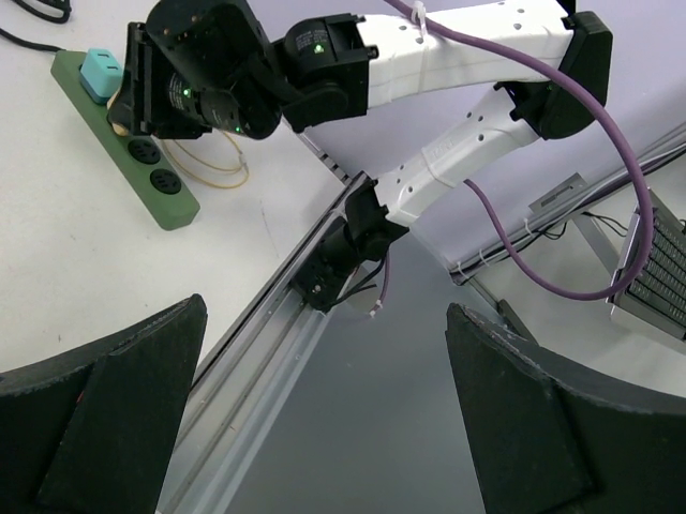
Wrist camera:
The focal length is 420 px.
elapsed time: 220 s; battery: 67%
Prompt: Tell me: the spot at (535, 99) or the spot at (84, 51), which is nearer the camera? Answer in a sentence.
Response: Of the two, the spot at (535, 99) and the spot at (84, 51), the one nearest the camera is the spot at (535, 99).

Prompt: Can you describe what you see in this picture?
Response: A black and white robot arm reaches over a white table toward a green power strip with a light blue plug in it, with a purple cable looping at the right and two dark gripper fingers in the foreground.

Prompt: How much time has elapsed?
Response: 220 s

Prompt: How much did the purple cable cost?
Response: I can't tell the cable's price from a photo.

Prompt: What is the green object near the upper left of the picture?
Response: A power strip

